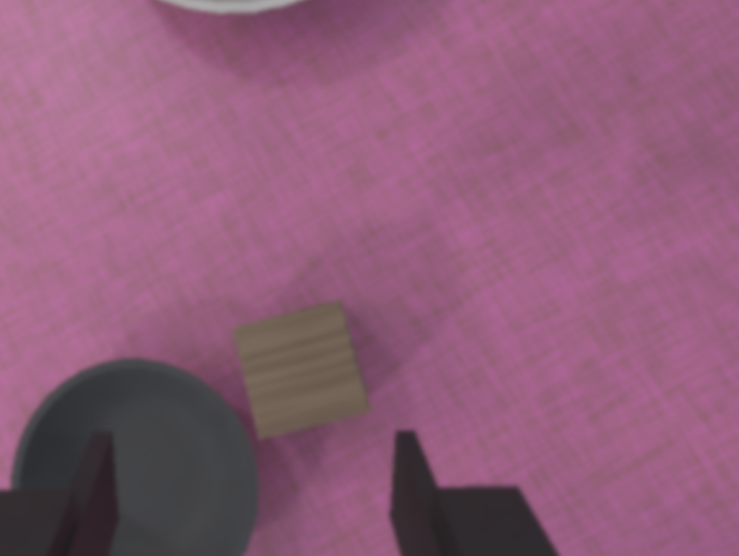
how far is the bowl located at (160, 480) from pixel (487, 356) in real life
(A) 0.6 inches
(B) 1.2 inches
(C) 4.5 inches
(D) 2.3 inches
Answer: C
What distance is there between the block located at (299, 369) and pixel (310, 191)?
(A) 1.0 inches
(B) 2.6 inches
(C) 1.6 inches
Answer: B
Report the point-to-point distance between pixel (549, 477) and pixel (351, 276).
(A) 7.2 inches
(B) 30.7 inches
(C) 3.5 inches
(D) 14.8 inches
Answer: C
